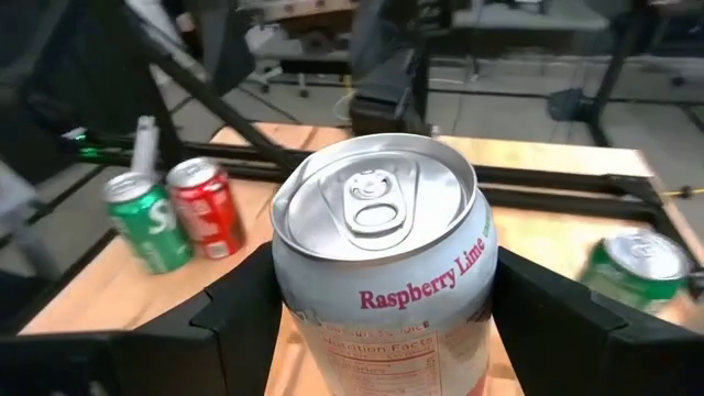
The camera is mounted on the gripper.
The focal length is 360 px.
What's the z-distance of the red can at pixel (196, 179) from the camera? (in millimeters) Format: JSON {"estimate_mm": 397}
Which one is farther, camera-wise: the silver-topped canned beverage at pixel (385, 232) or the green can at pixel (140, 210)? Format: JSON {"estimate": "green can"}
Jaw opening for the red can at pixel (196, 179)? (in millimeters) Format: JSON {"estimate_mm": 62}
Let me know the length of the green can at pixel (140, 210). (in millimeters) Format: JSON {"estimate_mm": 129}
What's the distance from my viewpoint to the Sprite can at pixel (636, 270)? (in millimeters) Format: JSON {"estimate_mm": 275}
